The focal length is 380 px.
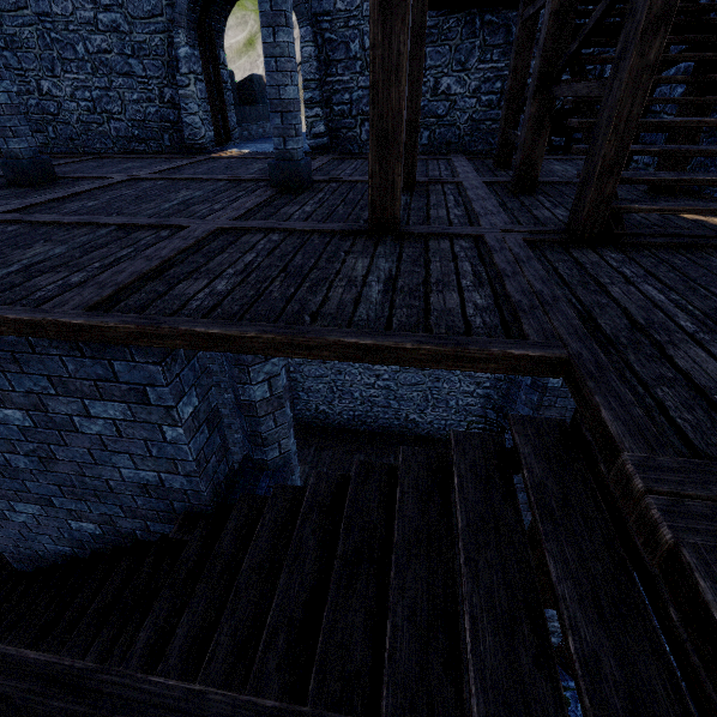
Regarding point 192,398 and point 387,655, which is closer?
point 387,655

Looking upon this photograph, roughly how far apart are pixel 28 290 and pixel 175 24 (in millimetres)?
9822

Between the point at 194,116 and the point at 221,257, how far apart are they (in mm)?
8965

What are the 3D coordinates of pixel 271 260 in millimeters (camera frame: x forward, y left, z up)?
(3211, 732, 825)

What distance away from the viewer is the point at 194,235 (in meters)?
3.73

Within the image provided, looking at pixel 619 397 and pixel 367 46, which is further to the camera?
pixel 367 46

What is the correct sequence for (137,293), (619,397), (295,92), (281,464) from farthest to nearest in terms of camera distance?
(295,92) > (281,464) > (137,293) > (619,397)

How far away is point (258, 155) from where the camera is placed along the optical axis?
31.8 ft

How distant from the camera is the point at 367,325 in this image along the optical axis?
2.27m

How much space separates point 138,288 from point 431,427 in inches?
522

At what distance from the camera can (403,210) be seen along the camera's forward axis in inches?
182

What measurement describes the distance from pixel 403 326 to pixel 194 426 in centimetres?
185

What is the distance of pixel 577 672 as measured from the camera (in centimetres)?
137

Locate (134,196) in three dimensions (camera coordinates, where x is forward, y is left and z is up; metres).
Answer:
(5.55, 3.28, 2.39)

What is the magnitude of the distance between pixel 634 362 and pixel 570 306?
2.08 ft

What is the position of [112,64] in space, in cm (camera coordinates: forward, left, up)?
(960, 629, 752)

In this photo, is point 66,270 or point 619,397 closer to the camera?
point 619,397

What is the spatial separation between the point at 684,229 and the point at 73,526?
686 cm

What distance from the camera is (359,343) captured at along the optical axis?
2083mm

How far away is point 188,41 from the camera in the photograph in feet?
29.9

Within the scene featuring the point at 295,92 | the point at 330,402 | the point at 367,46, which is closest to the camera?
the point at 295,92

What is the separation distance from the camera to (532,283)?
2.69 metres

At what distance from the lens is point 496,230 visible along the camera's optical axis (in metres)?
3.76
